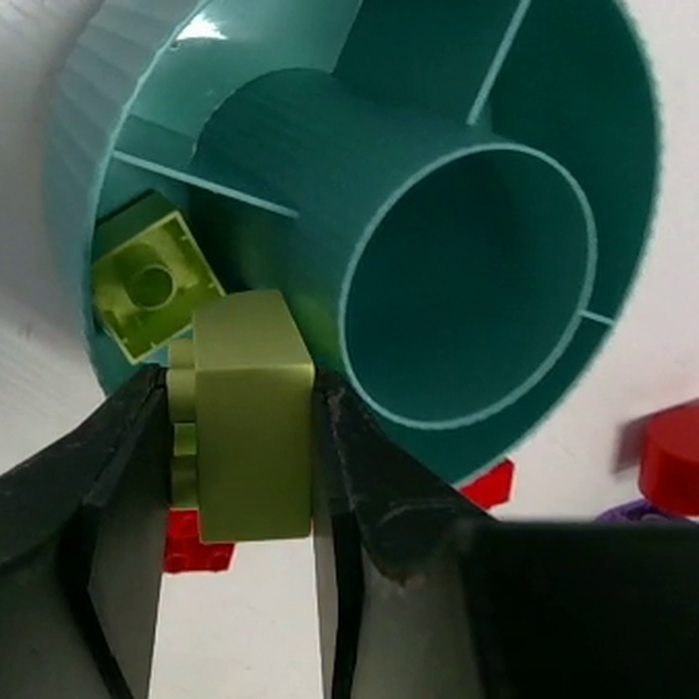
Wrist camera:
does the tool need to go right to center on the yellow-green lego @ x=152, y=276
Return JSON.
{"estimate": false}
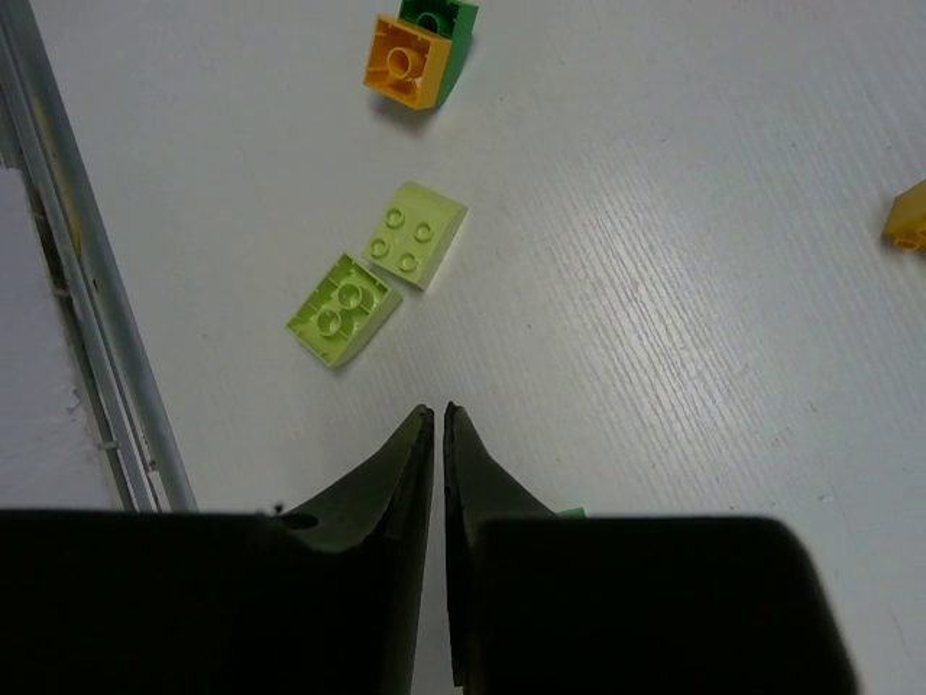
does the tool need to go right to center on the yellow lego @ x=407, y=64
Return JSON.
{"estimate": false}
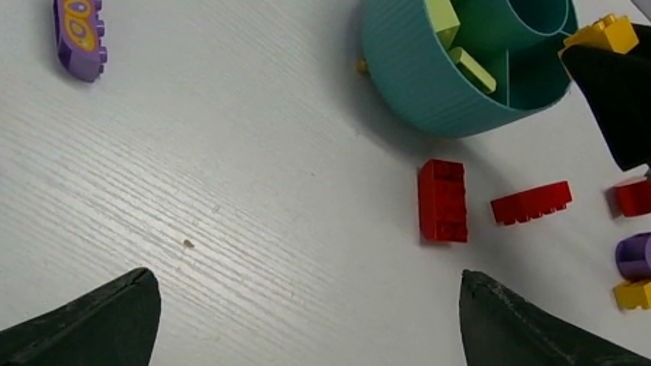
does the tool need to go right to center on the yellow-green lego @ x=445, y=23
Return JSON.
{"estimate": true}
